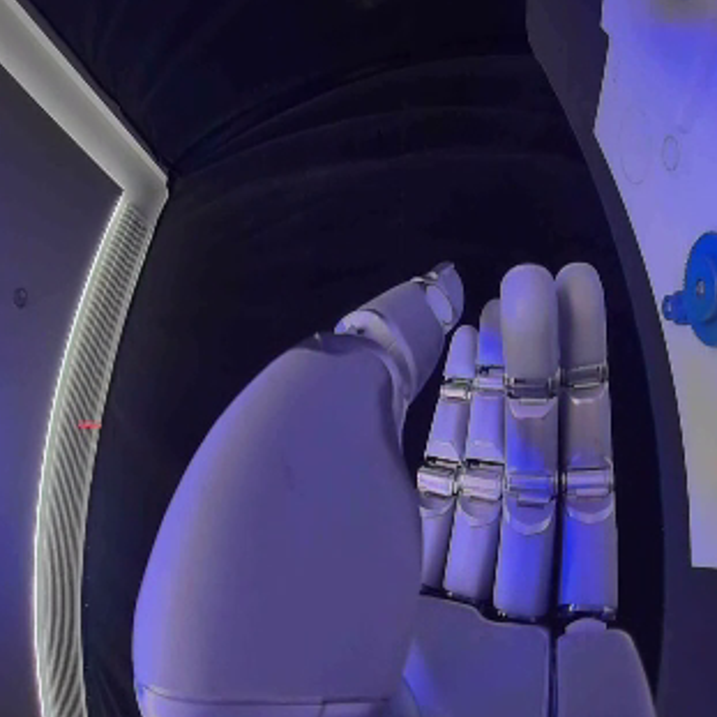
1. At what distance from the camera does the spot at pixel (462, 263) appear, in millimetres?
Maybe 592 mm.
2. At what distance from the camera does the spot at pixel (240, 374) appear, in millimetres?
Maybe 745 mm.
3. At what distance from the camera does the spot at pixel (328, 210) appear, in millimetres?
Maybe 792 mm.
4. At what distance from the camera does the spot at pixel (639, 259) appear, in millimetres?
Maybe 232 mm.
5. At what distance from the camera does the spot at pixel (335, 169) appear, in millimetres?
Maybe 838 mm.
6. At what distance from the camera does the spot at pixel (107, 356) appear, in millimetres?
Maybe 1075 mm.
